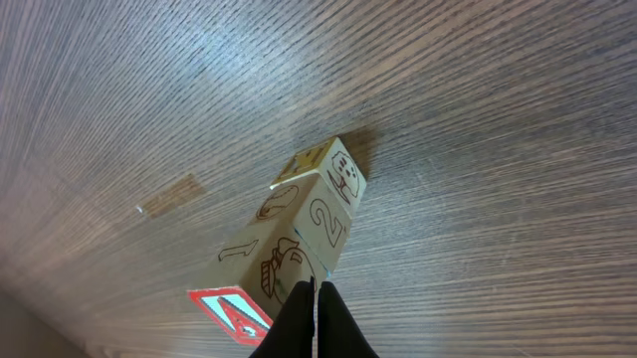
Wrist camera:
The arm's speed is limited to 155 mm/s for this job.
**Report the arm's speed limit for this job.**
155 mm/s

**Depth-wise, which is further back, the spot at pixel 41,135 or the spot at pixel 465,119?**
Probably the spot at pixel 41,135.

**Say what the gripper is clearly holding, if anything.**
Nothing clearly held

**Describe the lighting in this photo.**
Dim, with soft shadows

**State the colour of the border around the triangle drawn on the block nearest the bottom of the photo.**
The border around the triangle is red.

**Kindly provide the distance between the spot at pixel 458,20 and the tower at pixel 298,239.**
About 96 mm apart.

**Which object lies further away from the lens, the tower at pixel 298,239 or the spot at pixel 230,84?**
The farther one is the spot at pixel 230,84.

